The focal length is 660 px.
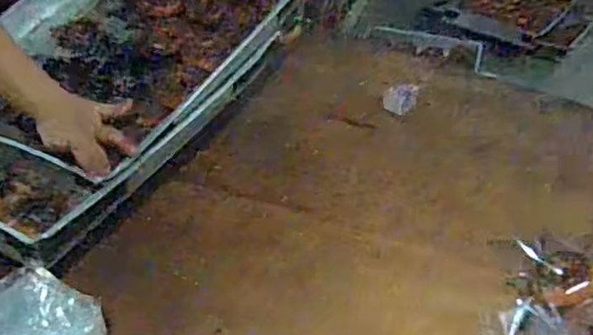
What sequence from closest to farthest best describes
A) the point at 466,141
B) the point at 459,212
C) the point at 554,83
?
1. the point at 459,212
2. the point at 466,141
3. the point at 554,83

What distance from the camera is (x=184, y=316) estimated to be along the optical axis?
842mm

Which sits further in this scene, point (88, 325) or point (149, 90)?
point (149, 90)

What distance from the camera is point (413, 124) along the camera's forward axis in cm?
126.2

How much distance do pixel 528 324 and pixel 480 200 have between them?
0.913 ft

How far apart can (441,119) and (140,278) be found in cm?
67.9

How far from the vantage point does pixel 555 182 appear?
1155 mm

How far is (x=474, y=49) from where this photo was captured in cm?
145.0

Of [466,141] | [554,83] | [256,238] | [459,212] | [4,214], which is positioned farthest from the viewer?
[554,83]

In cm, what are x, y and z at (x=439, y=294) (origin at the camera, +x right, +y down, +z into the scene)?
(19.1, 17.2, 91.2)

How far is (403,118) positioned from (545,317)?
510 mm

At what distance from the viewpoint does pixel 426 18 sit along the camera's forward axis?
152.0 cm

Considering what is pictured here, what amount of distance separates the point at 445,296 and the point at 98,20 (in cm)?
76.6

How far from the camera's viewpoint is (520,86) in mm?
1418

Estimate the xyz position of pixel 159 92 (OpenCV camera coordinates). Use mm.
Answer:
(-228, -125, 1093)

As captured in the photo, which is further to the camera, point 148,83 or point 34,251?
point 148,83

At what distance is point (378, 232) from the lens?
3.331ft

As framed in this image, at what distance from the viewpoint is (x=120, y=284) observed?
0.85 metres

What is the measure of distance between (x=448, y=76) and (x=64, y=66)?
2.474 ft

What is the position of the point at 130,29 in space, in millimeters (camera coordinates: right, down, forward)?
(-297, -246, 1174)

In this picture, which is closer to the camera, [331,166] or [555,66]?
[331,166]

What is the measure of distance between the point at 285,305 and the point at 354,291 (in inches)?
3.94

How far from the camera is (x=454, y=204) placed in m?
1.09
